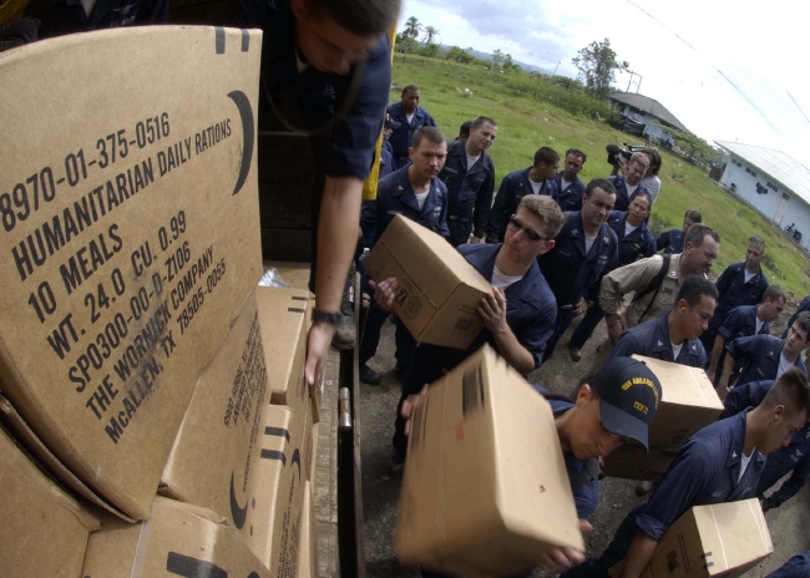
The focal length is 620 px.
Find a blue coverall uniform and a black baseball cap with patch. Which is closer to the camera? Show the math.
Blue coverall uniform: at (519, 319), depth ≈ 204.2 cm
Black baseball cap with patch: at (627, 397), depth ≈ 136.7 cm
Compare the depths: 136.7 < 204.2
Closer to the camera: black baseball cap with patch
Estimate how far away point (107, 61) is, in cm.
63.0
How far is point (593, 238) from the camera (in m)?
2.960
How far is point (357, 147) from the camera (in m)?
1.240
